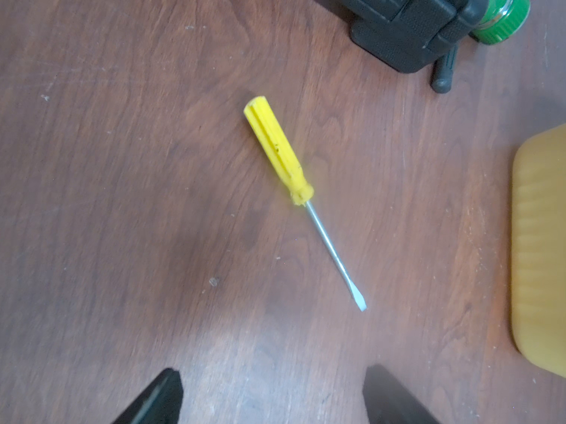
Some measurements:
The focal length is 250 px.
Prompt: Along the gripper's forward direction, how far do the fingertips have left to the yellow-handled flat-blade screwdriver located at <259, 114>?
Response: 11.0 centimetres

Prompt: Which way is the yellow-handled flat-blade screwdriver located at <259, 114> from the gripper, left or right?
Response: left

